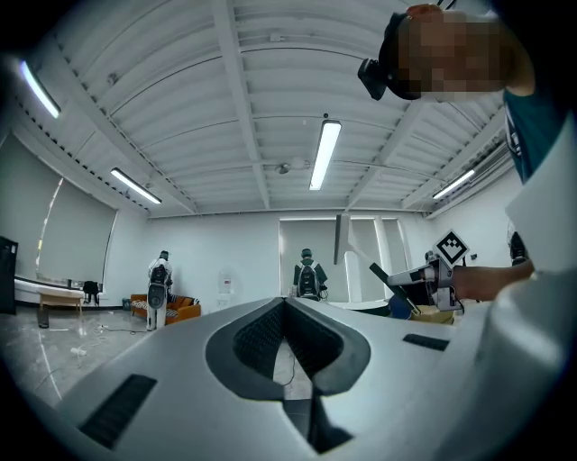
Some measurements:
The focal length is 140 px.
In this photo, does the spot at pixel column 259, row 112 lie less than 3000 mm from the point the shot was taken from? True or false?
true

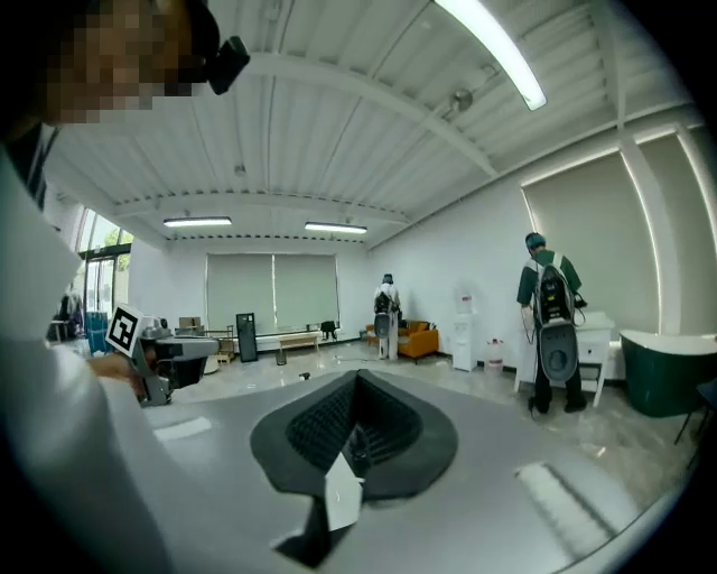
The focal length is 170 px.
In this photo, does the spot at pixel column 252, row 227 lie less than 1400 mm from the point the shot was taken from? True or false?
false

